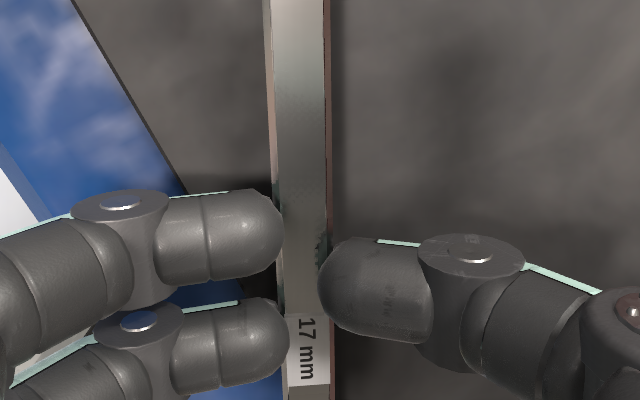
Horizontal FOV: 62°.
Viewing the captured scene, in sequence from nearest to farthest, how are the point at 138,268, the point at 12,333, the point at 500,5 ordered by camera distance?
1. the point at 12,333
2. the point at 138,268
3. the point at 500,5

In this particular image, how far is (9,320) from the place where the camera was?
0.090 meters

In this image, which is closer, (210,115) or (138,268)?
(138,268)

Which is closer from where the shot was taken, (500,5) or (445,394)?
(500,5)

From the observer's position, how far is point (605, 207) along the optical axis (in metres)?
0.159

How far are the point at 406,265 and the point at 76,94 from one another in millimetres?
102

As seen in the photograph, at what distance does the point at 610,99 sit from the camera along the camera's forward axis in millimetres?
148

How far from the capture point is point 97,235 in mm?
106

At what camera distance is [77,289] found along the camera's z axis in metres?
0.099

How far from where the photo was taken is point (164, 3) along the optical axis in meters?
0.137

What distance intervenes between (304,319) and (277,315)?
12mm

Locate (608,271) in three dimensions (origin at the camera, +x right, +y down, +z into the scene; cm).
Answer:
(9.0, 2.2, 16.6)

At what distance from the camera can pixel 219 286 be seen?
0.169 metres

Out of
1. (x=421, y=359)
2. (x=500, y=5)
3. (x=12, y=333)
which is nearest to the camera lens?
(x=12, y=333)

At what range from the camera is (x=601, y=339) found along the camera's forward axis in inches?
3.45

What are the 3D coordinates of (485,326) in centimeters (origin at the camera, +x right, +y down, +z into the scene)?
(3.3, 2.5, 10.7)

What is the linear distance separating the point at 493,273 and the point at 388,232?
0.164 ft

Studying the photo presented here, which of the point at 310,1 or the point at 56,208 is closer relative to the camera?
the point at 310,1

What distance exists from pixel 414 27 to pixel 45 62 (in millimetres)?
100

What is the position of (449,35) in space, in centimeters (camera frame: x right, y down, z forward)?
(3.4, -4.4, 14.2)

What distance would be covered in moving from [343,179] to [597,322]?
3.15 inches

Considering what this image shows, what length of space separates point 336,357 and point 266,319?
0.166 feet

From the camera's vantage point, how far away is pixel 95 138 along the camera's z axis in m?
0.153
